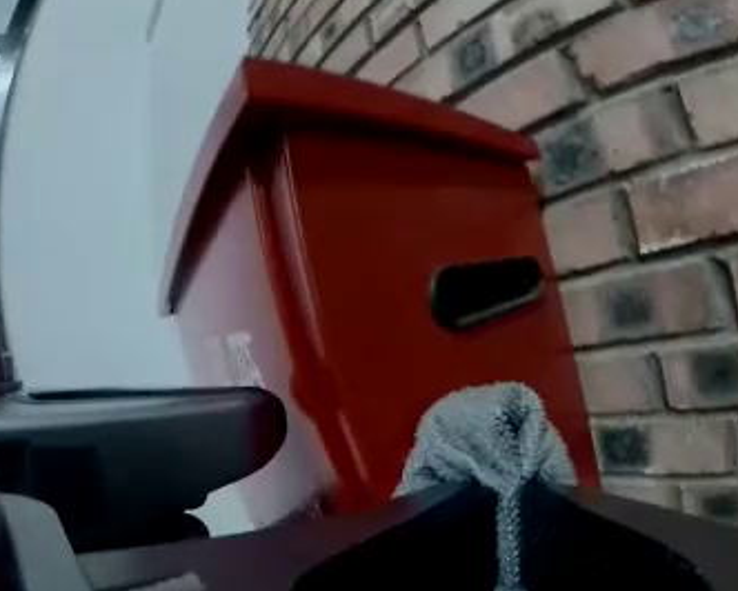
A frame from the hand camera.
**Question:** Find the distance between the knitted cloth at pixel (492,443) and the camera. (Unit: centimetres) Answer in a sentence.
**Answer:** The knitted cloth at pixel (492,443) has a depth from the camera of 9.6 centimeters.

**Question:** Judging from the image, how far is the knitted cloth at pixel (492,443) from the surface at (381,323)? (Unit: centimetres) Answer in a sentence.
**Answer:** The distance of the knitted cloth at pixel (492,443) from the surface at (381,323) is about 5.5 centimeters.

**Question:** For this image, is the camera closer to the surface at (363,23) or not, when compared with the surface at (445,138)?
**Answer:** Nope.

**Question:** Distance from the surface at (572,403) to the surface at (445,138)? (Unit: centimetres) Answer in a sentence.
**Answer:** distance from the surface at (445,138) to the surface at (572,403) is roughly 19.7 centimeters

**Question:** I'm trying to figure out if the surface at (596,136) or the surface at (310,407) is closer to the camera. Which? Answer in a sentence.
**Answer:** When the surface at (596,136) and the surface at (310,407) are compared by distance to the camera, the closer is the surface at (310,407).

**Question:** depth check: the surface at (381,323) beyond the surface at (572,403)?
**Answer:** Nope.

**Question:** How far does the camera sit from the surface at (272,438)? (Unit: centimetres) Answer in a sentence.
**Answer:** The surface at (272,438) sits 10.9 centimeters from the camera.

